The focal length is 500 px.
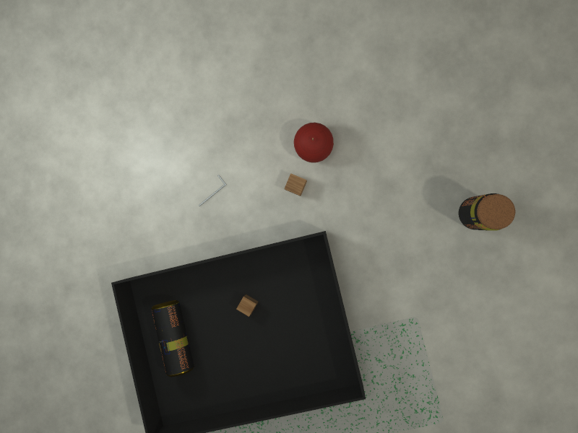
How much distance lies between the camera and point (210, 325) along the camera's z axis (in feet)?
3.181

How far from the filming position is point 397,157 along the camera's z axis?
3.105 feet

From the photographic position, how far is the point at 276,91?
3.175 ft

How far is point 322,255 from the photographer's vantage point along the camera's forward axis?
95.3 cm

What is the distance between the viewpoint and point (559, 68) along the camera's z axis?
92.3cm

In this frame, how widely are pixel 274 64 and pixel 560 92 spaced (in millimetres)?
534

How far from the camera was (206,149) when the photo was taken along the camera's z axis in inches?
38.50

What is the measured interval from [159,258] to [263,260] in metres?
0.206

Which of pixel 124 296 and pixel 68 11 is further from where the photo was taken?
pixel 68 11

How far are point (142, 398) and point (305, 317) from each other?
334 mm

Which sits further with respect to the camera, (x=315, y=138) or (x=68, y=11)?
(x=68, y=11)

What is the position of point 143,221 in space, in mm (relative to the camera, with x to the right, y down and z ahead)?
(-287, 11, 987)

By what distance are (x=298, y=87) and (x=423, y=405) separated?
2.118 feet

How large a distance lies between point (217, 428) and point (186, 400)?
0.355 feet

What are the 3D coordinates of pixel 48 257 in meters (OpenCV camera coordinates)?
(-0.481, 0.083, 1.003)

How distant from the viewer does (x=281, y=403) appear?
943 millimetres

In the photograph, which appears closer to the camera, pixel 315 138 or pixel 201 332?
pixel 315 138

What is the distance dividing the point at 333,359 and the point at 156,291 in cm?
36.7

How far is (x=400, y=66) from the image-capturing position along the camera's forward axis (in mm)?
948

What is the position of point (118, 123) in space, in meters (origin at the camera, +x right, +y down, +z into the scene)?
(-0.339, -0.186, 0.994)

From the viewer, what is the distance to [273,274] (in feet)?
3.151
